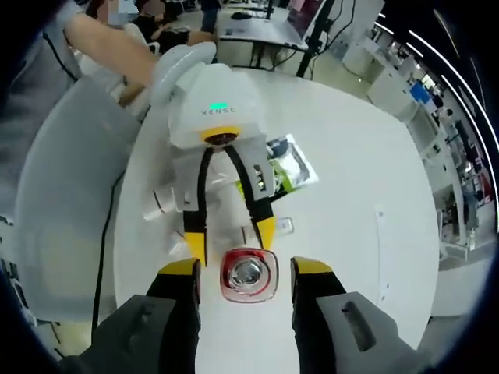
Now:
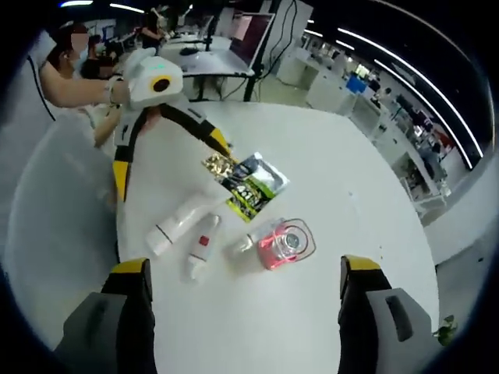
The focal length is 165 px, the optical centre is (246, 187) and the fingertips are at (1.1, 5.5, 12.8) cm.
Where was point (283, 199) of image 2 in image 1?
[302, 197]
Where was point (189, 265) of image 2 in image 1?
[171, 241]
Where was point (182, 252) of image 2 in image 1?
[168, 226]
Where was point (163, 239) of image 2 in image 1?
[155, 207]
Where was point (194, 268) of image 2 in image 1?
[174, 246]
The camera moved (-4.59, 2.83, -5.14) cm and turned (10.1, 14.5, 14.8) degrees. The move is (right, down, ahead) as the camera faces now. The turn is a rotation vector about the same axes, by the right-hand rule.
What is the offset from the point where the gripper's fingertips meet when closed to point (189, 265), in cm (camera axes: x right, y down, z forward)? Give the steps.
Same point in image 1: (171, 241)
Lens distortion: large, but it has little effect on this depth
With the camera's turn undone = (171, 241) rotated by (-10.1, -14.5, -14.8) degrees = (128, 317)
Parallax in x = 128 - 189 = -61 px
Pixels from centre = 128 - 246 = -118 px
Depth = (focal length · move right - pixels from centre · move ahead) / parallax = (165 · (-4.59) - (-118) · (-5.14)) / (-61) = (-757.35 - 606.52) / (-61) = -1363.87 / (-61) = 22.4 cm
Right of the camera ≈ -8.7 cm
Down from the camera ≈ 12.0 cm
Offset = (right, down, depth) - fingertips = (-8.7, 12.0, 22.4) - (1.1, 5.5, 12.8) = (-9.8, 6.5, 9.6) cm
Would closing now pinch that exact spot? no
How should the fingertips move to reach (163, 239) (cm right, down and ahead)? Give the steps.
Same point in image 1: (155, 207)
Lens distortion: large, but it has little effect on this depth
With the camera's turn undone = (155, 207) rotated by (-10.1, -14.5, -14.8) degrees = (98, 280)
Parallax in x = 98 - 163 = -65 px
Pixels from centre = 98 - 246 = -148 px
Depth = (focal length · move right - pixels from centre · move ahead) / parallax = (165 · (-4.59) - (-148) · (-5.14)) / (-65) = (-757.35 - 760.72) / (-65) = -1518.07 / (-65) = 23.4 cm
Right of the camera ≈ -13.5 cm
Down from the camera ≈ 8.4 cm
Offset = (right, down, depth) - fingertips = (-13.5, 8.4, 23.4) - (1.1, 5.5, 12.8) = (-14.6, 2.9, 10.6) cm
Would closing now pinch that exact spot? no
